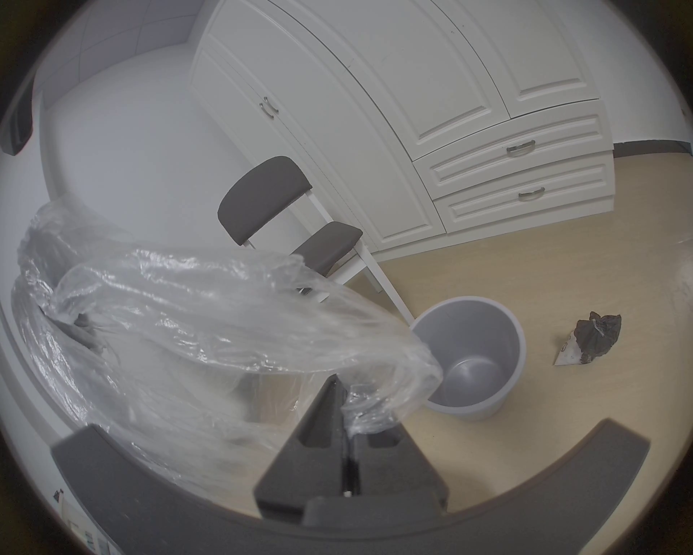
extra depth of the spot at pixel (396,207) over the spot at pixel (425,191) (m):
0.122
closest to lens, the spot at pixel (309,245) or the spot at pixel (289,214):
spot at pixel (309,245)
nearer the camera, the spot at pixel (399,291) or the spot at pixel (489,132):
spot at pixel (489,132)
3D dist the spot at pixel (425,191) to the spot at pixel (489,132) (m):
0.341
